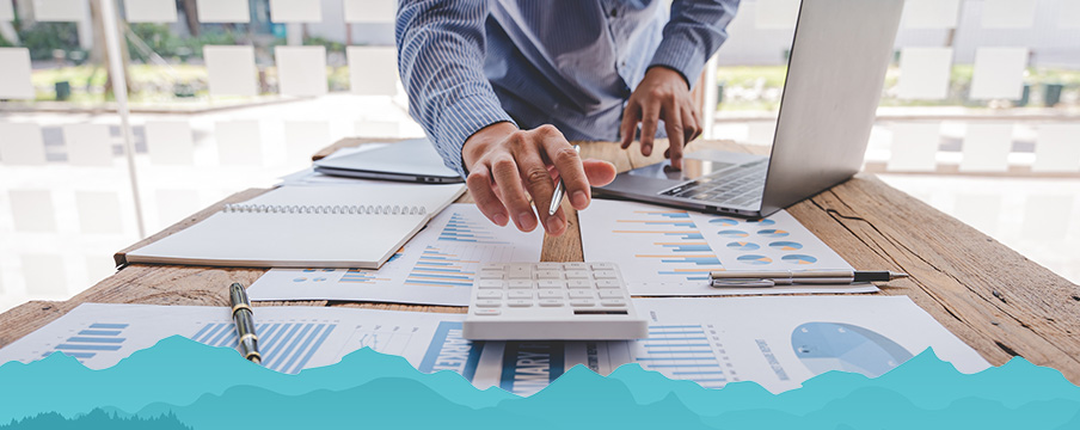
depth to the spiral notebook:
0.61 meters.
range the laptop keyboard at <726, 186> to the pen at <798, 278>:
0.26 meters.
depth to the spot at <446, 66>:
0.70 meters.
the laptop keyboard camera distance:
0.75 meters.
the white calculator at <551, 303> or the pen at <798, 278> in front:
The white calculator.
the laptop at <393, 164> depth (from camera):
0.85 meters.
